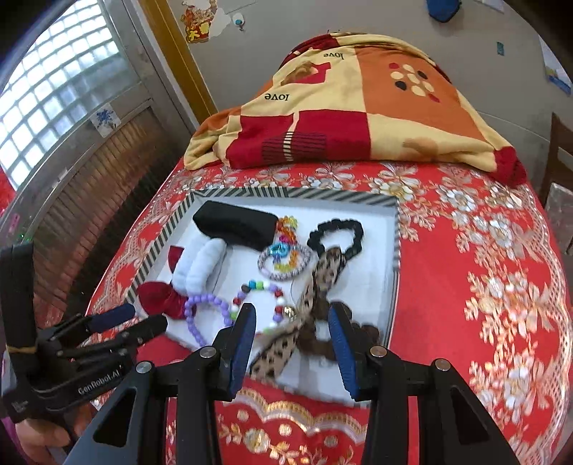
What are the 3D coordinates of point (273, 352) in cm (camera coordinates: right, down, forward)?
(-1.2, 8.3, 17.2)

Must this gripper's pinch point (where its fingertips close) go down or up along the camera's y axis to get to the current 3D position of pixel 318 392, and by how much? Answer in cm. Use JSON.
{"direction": "down", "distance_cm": 9.0}

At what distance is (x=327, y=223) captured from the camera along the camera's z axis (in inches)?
10.42

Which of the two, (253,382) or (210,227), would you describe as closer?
(253,382)

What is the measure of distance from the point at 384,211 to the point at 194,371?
0.264 meters

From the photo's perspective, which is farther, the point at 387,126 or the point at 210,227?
the point at 387,126

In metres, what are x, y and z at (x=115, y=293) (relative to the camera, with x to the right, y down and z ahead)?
(-0.325, 0.074, 0.318)

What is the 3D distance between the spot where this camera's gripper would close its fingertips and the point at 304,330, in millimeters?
72

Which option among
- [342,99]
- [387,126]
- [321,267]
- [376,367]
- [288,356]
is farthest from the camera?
[342,99]

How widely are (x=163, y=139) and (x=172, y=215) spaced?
0.454m

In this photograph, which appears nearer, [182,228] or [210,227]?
[210,227]

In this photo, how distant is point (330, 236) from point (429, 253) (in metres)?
0.124

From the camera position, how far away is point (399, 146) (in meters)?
0.289

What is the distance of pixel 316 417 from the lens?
0.161 meters

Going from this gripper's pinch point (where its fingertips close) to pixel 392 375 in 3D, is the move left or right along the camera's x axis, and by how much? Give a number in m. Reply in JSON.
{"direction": "right", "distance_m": 0.035}

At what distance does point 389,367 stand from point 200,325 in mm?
230

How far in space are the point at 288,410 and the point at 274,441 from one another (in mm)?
38

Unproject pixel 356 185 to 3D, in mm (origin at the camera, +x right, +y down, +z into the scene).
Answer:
(102, -102, 310)

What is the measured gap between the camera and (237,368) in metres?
0.078

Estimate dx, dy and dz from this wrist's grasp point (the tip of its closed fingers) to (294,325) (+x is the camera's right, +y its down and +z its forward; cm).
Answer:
(0.5, 2.9, 6.6)

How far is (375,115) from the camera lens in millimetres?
308

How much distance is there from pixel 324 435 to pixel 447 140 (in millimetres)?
442

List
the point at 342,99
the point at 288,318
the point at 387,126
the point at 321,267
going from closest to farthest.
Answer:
the point at 321,267 < the point at 288,318 < the point at 387,126 < the point at 342,99

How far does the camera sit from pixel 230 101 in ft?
2.184

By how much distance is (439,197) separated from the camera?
10.27 inches

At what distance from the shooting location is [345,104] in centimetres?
33.1

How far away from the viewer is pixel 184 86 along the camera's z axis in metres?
0.541
